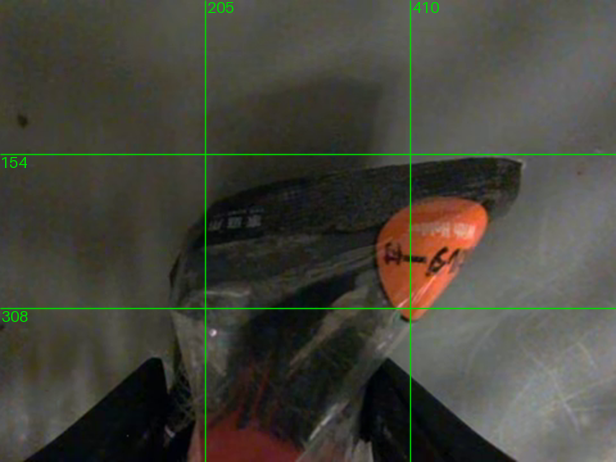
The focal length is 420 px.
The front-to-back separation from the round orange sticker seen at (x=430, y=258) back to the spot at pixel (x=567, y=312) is 27 mm.
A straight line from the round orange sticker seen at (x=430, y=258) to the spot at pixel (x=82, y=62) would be 81 mm long.
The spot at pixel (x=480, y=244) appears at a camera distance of 92 mm.
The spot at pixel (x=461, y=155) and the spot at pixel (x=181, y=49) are 62 mm apart.
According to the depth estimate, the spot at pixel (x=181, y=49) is 85 mm from the camera.
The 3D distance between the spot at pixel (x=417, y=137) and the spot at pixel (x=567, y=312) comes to 49 mm.
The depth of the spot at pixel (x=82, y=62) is 85 mm.
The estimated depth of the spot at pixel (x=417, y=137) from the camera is 88 mm.
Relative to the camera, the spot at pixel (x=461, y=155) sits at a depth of 88 mm.
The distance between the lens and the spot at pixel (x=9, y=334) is 97 mm.
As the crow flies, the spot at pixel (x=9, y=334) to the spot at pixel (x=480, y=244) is 114 mm.
